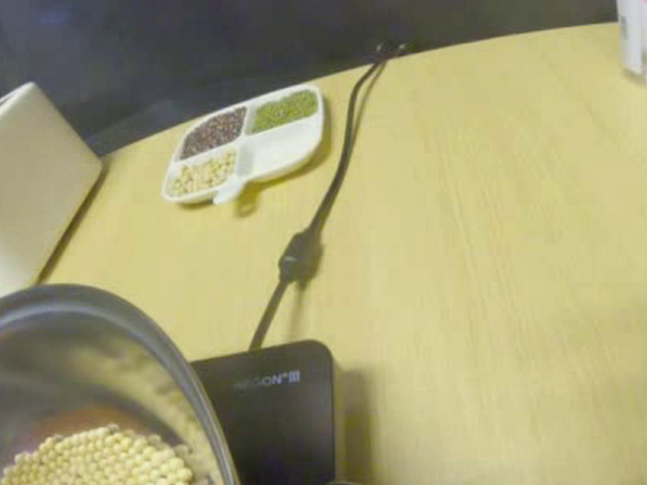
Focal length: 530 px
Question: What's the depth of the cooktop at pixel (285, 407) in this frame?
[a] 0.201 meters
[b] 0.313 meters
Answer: a

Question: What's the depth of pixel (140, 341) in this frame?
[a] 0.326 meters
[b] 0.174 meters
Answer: b

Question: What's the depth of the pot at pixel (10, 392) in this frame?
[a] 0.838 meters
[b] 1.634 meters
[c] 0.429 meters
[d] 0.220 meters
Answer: d

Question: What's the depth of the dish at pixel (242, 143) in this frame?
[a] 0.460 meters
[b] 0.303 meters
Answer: a

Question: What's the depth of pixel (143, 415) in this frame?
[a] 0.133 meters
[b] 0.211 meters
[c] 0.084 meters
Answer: b

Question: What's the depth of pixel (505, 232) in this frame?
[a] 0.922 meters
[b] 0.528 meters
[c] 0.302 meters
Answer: c

